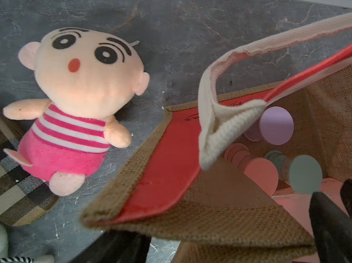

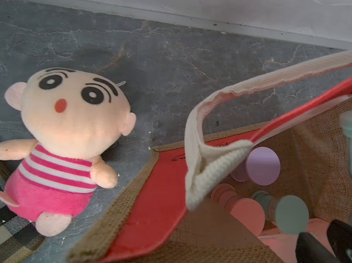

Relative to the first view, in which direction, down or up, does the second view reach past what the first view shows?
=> up
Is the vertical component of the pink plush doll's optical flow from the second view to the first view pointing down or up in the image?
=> up
